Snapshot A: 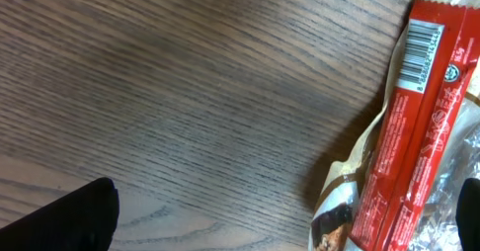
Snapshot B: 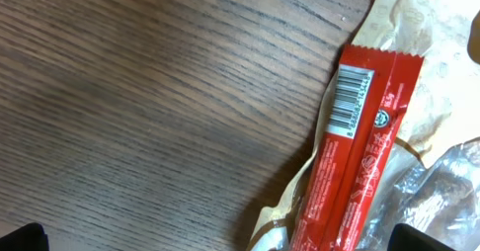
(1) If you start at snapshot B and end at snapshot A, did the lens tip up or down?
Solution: down
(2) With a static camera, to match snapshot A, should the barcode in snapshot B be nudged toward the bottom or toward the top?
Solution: toward the top
